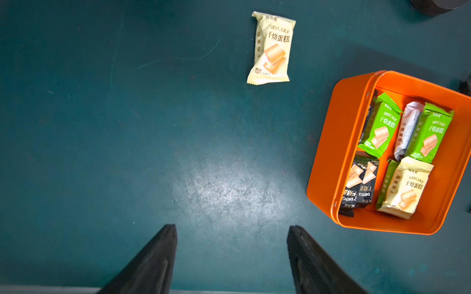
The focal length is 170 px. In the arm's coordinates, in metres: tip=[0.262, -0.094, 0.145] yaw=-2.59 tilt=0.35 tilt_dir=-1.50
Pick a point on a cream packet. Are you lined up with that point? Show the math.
Cream packet: pixel (273, 33)
Where the gripper would land: (217, 165)
Offset right in the image ≈ 0.067 m
Offset up in the image ≈ 0.153 m
Image right, in the arm's axes = (cos(yaw), sin(yaw)) = (cos(-2.59), sin(-2.59)) = (-0.852, -0.524)
Image up, in the arm's axes = (-sin(yaw), cos(yaw)) = (0.524, -0.852)
Move = offset right × image right + offset up × image up = 0.067 × (-0.852, -0.524) + 0.153 × (0.524, -0.852) = (0.023, -0.165) m
Goal = tip + move = (0.262, -0.094) + (0.023, -0.165) = (0.285, -0.259) m
Length of the move = √(0.023² + (-0.165)²) = 0.167 m
Lined up (within 0.02 m)? 0.167 ≥ 0.02, so no
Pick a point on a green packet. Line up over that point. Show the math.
Green packet: pixel (385, 118)
Where the gripper would land: (217, 165)
Offset right in the image ≈ 0.242 m
Offset up in the image ≈ 0.059 m
Image right, in the arm's axes = (cos(yaw), sin(yaw)) = (cos(-2.59), sin(-2.59)) = (-0.852, -0.524)
Image up, in the arm's axes = (-sin(yaw), cos(yaw)) = (0.524, -0.852)
Move = offset right × image right + offset up × image up = 0.242 × (-0.852, -0.524) + 0.059 × (0.524, -0.852) = (-0.175, -0.177) m
Goal = tip + move = (0.262, -0.094) + (-0.175, -0.177) = (0.087, -0.271) m
Length of the move = √((-0.175)² + (-0.177)²) = 0.249 m
Lined up already (within 0.02 m)? 0.249 ≥ 0.02, so no
